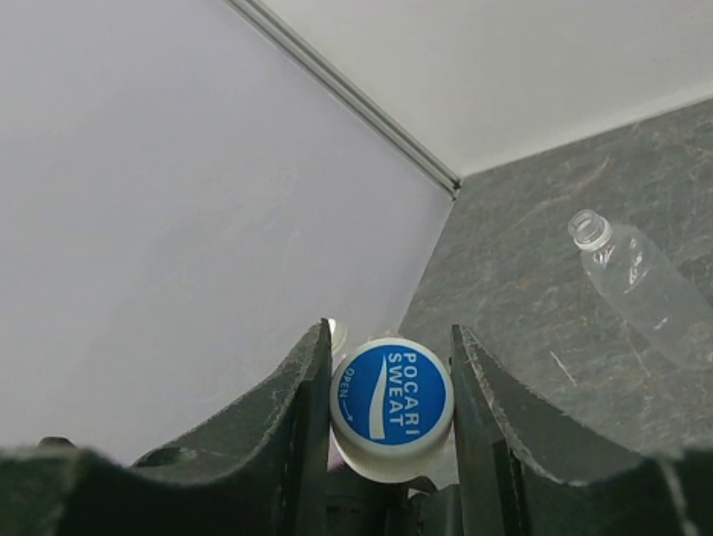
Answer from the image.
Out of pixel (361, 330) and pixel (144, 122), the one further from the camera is pixel (361, 330).
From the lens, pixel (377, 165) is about 44 inches away.
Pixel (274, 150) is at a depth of 40 inches.
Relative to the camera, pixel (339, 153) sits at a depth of 43 inches.
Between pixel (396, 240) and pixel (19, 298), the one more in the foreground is pixel (19, 298).
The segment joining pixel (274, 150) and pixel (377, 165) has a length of 8 inches.
